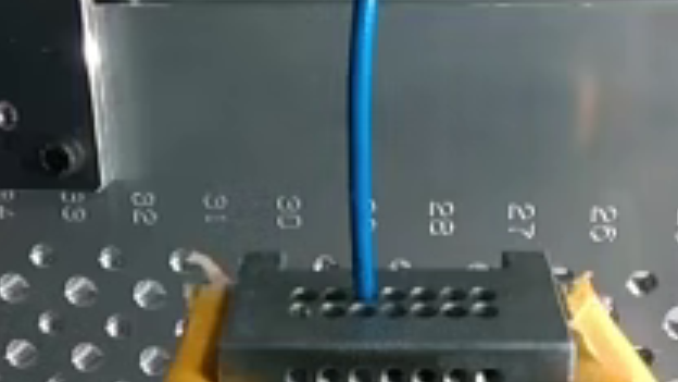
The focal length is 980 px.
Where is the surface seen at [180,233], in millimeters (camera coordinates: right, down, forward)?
(-42, 11, 264)

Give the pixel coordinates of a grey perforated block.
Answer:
[399, 315]

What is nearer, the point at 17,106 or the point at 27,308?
the point at 17,106

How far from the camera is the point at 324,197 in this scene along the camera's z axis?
252 millimetres

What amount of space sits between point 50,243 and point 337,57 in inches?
3.82

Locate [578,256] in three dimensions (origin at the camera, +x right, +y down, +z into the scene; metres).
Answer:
(0.060, 0.016, 0.243)

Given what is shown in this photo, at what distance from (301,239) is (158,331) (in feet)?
0.166

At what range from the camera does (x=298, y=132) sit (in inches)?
9.78

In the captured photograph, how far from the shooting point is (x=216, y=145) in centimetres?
25.4

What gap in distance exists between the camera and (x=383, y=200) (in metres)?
0.249

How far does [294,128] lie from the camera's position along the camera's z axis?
248 millimetres

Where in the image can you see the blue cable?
[360,8]

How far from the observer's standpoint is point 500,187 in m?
0.242

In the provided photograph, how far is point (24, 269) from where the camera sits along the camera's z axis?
0.277m

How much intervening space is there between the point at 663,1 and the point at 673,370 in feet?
0.302

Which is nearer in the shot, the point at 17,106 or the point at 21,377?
the point at 17,106

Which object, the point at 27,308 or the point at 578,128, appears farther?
the point at 27,308

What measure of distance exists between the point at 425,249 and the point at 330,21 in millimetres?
62

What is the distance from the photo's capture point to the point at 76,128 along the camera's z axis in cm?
25.6
